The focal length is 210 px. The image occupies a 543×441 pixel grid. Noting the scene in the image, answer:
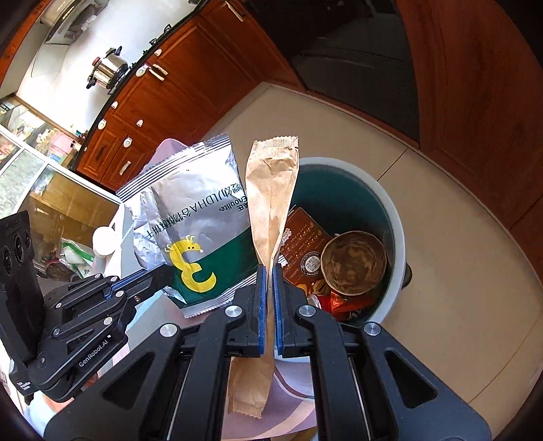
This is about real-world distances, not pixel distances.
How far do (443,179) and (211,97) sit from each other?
1273mm

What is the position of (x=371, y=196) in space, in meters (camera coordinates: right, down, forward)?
(0.107, -0.022, 0.196)

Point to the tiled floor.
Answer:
[458, 271]

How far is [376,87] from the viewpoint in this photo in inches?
17.16

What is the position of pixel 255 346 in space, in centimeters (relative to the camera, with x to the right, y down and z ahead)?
(-0.5, 4.6, 6.4)

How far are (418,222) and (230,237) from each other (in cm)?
59.0

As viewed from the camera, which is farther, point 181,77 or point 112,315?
point 181,77

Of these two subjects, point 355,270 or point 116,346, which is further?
point 355,270

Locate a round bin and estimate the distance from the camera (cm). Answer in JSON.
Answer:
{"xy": [390, 210], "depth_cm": 16.9}

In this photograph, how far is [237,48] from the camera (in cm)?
88.7

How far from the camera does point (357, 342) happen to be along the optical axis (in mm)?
64

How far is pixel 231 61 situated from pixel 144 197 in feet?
4.20

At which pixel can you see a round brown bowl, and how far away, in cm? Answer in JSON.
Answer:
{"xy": [353, 263], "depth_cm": 31.2}

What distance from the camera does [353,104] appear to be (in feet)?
2.06

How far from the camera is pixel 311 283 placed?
1.064 feet

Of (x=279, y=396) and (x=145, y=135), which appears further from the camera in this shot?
(x=145, y=135)

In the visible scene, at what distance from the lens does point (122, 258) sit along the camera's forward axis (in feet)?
1.17

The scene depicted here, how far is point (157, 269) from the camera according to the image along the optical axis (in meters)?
0.14

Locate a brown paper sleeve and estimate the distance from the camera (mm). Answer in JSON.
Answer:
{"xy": [272, 204], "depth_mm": 131}

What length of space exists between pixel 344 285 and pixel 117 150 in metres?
1.39

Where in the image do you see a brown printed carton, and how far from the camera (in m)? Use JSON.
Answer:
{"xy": [305, 241], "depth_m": 0.315}

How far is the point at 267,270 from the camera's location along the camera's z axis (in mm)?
117
